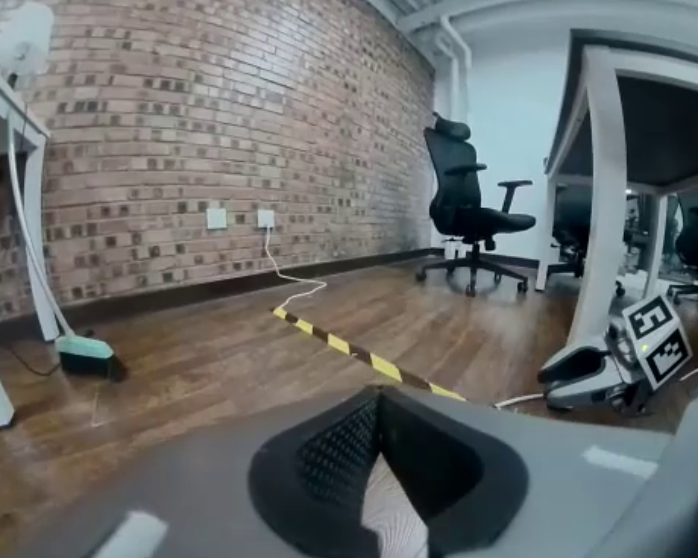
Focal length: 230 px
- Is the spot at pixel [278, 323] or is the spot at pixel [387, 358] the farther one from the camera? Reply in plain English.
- Of the two, the spot at pixel [278, 323] and the spot at pixel [387, 358], the farther is the spot at pixel [278, 323].
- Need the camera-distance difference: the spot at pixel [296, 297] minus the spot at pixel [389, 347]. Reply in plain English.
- Along the optical axis, the spot at pixel [296, 297] lies beyond the spot at pixel [389, 347] by 0.459 metres.
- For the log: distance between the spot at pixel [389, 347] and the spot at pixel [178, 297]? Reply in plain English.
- The direct distance between the spot at pixel [389, 347] and the spot at pixel [178, 297] works out to 0.946 metres.
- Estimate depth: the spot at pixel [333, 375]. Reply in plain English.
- The scene depth at the spot at pixel [333, 375] is 0.536 metres.
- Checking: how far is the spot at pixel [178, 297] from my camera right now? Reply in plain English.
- Relative to the camera, the spot at pixel [178, 297] sits at a depth of 0.935 metres.
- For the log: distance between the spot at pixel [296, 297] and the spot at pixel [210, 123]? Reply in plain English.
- The spot at pixel [296, 297] and the spot at pixel [210, 123] sit about 0.935 metres from each other.
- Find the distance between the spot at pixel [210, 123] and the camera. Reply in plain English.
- The scene depth at the spot at pixel [210, 123] is 0.873 metres.
